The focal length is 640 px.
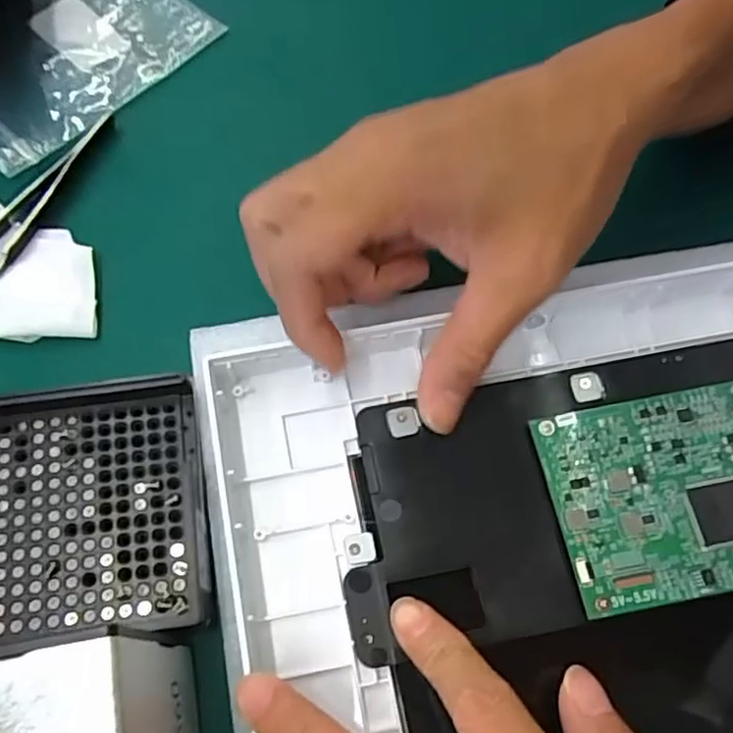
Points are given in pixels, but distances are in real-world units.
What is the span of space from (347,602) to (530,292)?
0.384 feet

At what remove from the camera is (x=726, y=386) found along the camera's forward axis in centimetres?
23.4

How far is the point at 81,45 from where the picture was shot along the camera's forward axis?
0.33m

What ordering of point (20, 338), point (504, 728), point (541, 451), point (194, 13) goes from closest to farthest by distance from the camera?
1. point (504, 728)
2. point (541, 451)
3. point (20, 338)
4. point (194, 13)

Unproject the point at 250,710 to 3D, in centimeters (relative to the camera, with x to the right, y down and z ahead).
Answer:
(-3.3, 9.8, 16.9)

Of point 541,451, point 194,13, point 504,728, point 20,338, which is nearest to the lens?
point 504,728

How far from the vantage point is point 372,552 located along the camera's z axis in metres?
0.21

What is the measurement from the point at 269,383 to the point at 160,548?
72 mm

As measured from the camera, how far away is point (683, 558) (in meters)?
0.21

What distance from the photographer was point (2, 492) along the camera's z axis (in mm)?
217

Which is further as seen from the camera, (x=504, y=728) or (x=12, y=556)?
(x=12, y=556)

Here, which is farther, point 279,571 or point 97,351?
point 97,351

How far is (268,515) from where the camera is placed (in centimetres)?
21.8

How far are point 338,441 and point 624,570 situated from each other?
0.11m

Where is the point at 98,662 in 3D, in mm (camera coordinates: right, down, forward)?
(-60, 67, 134)

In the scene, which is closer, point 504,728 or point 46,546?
point 504,728

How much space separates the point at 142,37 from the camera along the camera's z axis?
0.34m

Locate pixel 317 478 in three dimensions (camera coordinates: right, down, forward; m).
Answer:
(-0.018, 0.041, 0.224)

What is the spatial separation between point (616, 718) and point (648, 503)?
0.234ft

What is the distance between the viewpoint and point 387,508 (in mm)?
217

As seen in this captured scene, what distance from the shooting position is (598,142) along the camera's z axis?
0.667 feet

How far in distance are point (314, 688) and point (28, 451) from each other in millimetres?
131

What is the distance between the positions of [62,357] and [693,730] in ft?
1.49
